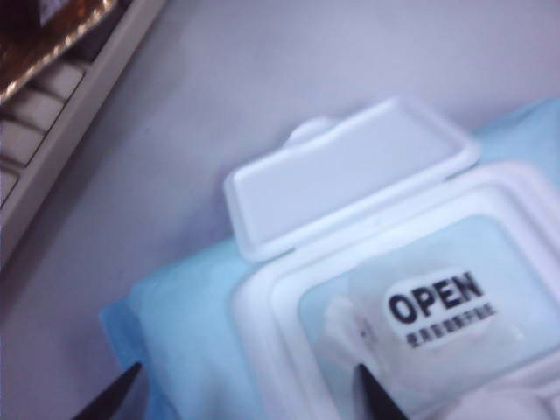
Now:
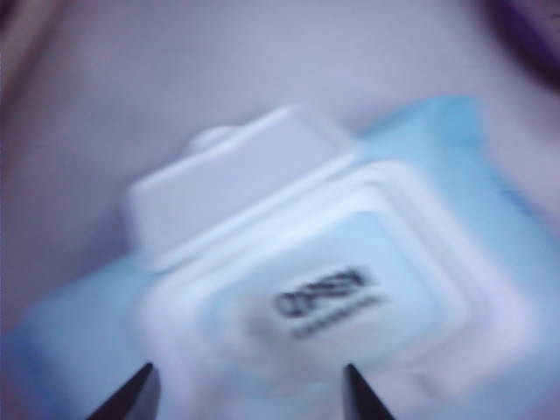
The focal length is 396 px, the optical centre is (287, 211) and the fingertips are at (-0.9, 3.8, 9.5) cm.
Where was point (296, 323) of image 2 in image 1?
[409, 328]
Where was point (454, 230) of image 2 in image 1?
out of view
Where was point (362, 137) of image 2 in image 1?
[478, 135]
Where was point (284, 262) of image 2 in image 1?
[394, 262]
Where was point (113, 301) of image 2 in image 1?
[210, 286]
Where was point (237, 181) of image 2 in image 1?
[342, 173]
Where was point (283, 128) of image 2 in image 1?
[388, 120]
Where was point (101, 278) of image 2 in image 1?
[199, 262]
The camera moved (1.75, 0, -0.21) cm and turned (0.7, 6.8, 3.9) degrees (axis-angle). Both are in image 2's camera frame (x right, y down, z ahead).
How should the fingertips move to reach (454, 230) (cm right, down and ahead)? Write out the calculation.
Match in image 1: out of view, so can't triangulate
Depth by eye ≈ 14.0 cm
Right of the camera = (x − centre x) × depth / focal length = (454 − 287) × 14.0 / 396 = 5.9 cm
Down from the camera = (y − centre y) × depth / focal length = (230 − 211) × 14.0 / 396 = 0.7 cm
From the fingertips = (right, down, depth) − fingertips = (5.9, 0.7, 14.0) − (-0.9, 3.8, 9.5) = (6.8, -3.1, 4.5) cm
Between the fingers? no
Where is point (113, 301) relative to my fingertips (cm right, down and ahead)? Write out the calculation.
Match in image 1: (210, 286)
Lens distortion: small
Without the rotation = (210, 286) rotated by (-0.7, -6.8, -3.9) degrees = (165, 300)
Parallax in x = 165 − 113 = 52 px
Pixels from centre = 165 − 287 = -122 px
Depth = (focal length × move right − pixels from centre × move ahead) / parallax = (396 × 1.75 − (-122) × (-0.21)) / 52 = (693 − 25.62) / 52 = 667.38 / 52 = 12.8 cm
Right of the camera = (x − centre x) × depth / focal length = (113 − 287) × 12.8 / 396 = -5.6 cm
Down from the camera = (y − centre y) × depth / focal length = (301 − 211) × 12.8 / 396 = 2.9 cm
From the fingertips = (right, down, depth) − fingertips = (-5.6, 2.9, 12.8) − (-0.9, 3.8, 9.5) = (-4.7, -0.9, 3.3) cm
Between the fingers? no
